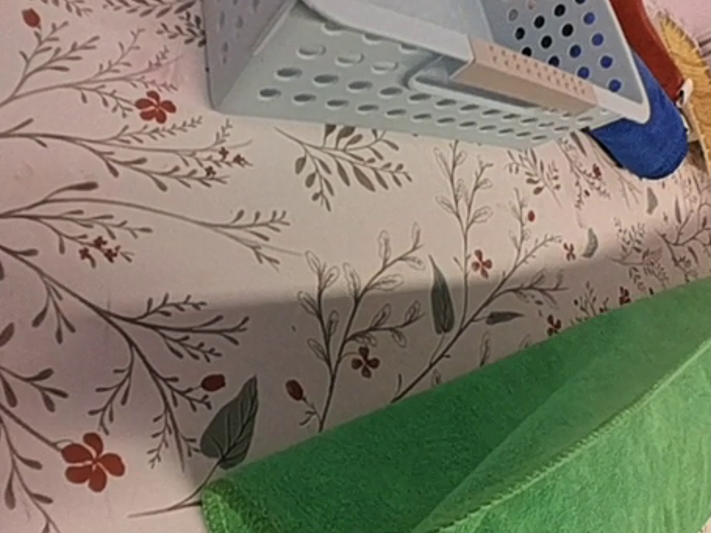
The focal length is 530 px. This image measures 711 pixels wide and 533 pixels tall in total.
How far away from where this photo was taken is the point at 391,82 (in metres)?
0.188

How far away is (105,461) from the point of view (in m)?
0.147

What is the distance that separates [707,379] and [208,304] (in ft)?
1.380

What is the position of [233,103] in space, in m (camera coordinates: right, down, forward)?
(-0.046, -0.061, 0.190)

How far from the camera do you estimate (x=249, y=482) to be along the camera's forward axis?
0.514 ft

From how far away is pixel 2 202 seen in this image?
0.147 meters

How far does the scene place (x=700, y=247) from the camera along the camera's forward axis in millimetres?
454

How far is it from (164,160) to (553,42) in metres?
0.228

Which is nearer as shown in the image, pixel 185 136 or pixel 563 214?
pixel 185 136

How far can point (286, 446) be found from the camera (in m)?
0.181

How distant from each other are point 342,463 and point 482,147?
7.41 inches

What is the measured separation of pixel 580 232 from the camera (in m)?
0.320

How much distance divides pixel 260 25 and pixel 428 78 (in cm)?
6.6

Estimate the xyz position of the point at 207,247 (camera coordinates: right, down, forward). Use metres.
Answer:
(-0.053, -0.007, 0.185)

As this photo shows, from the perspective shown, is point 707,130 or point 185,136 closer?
point 185,136

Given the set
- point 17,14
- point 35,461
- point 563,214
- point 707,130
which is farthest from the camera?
point 707,130

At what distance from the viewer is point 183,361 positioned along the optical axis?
0.170 metres

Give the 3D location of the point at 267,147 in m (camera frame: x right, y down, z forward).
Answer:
(-0.035, -0.048, 0.209)

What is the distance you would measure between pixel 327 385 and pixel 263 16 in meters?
0.131

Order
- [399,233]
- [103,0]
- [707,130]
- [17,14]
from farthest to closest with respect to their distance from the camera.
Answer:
1. [707,130]
2. [399,233]
3. [103,0]
4. [17,14]

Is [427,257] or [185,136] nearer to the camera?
[185,136]

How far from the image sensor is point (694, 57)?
55.7 centimetres

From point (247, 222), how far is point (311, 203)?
0.099ft
